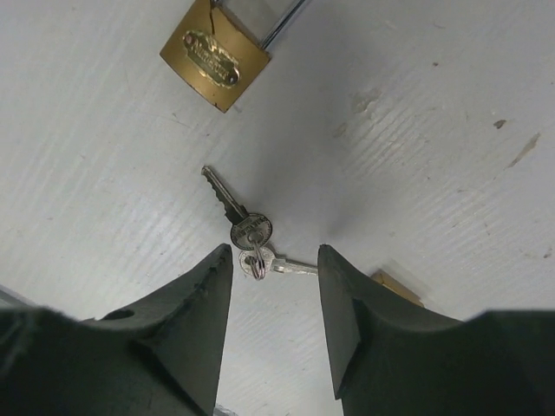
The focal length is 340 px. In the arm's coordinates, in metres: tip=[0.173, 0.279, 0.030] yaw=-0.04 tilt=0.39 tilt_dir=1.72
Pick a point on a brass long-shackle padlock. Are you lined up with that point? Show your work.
Brass long-shackle padlock: at (212, 51)
Spot straight below the gripper: (277, 236)
Offset right in the picture ≈ -0.021 m
Offset up in the picture ≈ 0.080 m
Picture right, in the arm's axes = (cos(yaw), sin(yaw)) = (cos(-0.04), sin(-0.04)) = (0.999, -0.040)
Picture up, in the arm's axes = (-sin(yaw), cos(yaw)) = (0.040, 0.999)
Move = offset right × picture right + offset up × picture up = -0.021 × (0.999, -0.040) + 0.080 × (0.040, 0.999) = (-0.018, 0.081) m
New position = tip + move = (0.173, 0.279) + (-0.018, 0.081) = (0.155, 0.360) m
Length of the move = √((-0.018)² + 0.081²) = 0.083 m
Lined up (within 0.02 m)? 0.083 ≥ 0.02, so no
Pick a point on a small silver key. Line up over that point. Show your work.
Small silver key: at (280, 264)
Spot straight below the gripper: (277, 236)
Offset right in the picture ≈ 0.002 m
Offset up in the picture ≈ -0.017 m
Picture right, in the arm's axes = (cos(yaw), sin(yaw)) = (cos(-0.04), sin(-0.04)) = (0.999, -0.040)
Picture up, in the arm's axes = (-sin(yaw), cos(yaw)) = (0.040, 0.999)
Move = offset right × picture right + offset up × picture up = 0.002 × (0.999, -0.040) + (-0.017) × (0.040, 0.999) = (0.001, -0.017) m
New position = tip + move = (0.173, 0.279) + (0.001, -0.017) = (0.174, 0.262) m
Length of the move = √(0.001² + (-0.017)²) = 0.017 m
Already lined up (within 0.02 m)? 0.017 < 0.02, so yes
